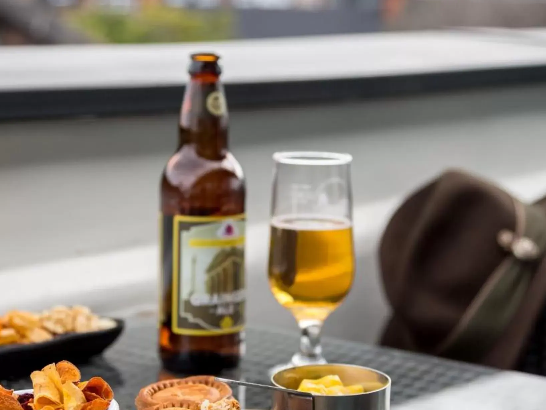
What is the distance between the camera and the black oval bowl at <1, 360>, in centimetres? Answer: 130 cm
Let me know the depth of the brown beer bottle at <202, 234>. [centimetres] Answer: 133 cm
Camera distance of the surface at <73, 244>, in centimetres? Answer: 168 cm
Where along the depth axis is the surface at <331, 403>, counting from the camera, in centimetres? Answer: 108 cm
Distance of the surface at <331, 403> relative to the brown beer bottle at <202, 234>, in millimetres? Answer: 283 mm
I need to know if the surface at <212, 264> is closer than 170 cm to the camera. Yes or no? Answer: Yes
